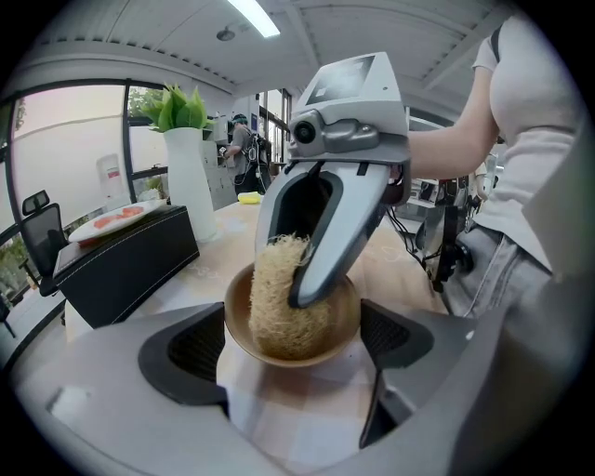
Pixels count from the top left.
Is the spot at (403,304) further back in the scene than the spot at (224,137)?
no
Depth reading at the spot at (229,190)? (in m)
2.53 m
nearer the camera? the spot at (166,290) or the spot at (276,141)
the spot at (166,290)
Camera-wise, the spot at (397,235) or the spot at (286,124), which is closer?
the spot at (397,235)
Determine the distance from the spot at (397,235) to the spot at (276,141). (in m)
6.62 m
In the actual world, the spot at (166,290) is how far from the spot at (229,190)? (in m)
2.78 m
Give an estimate of the distance between the spot at (403,304) and the spot at (286,124). (in m)
8.18 m
